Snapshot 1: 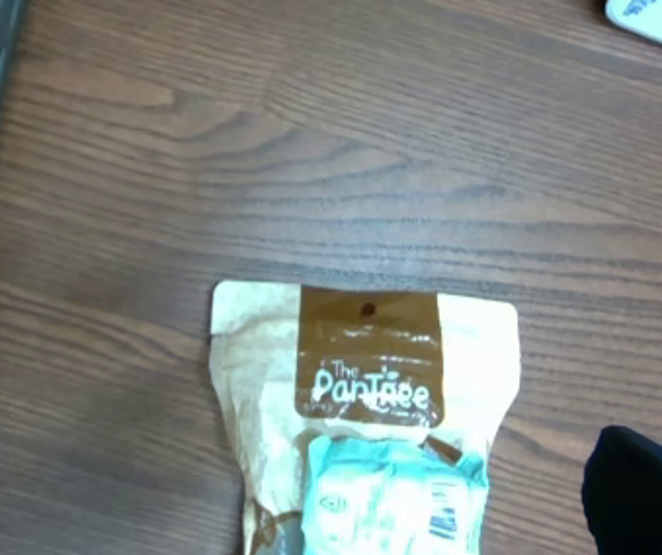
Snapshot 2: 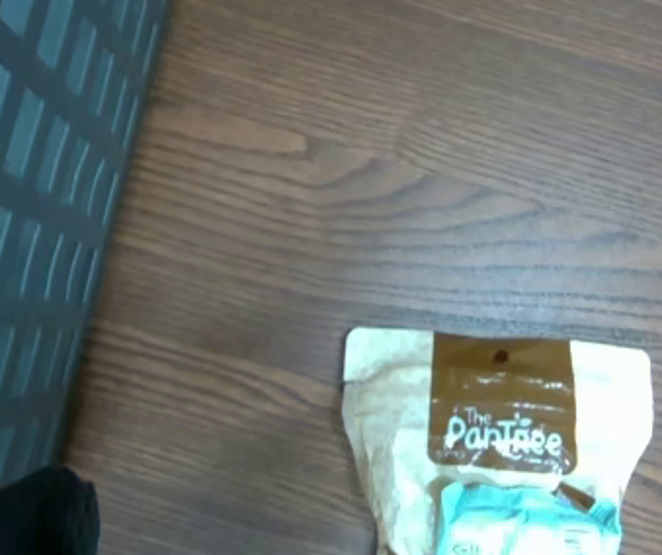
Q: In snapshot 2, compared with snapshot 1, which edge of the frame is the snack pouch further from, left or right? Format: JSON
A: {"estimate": "left"}
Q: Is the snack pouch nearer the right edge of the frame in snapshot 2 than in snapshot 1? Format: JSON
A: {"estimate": "yes"}
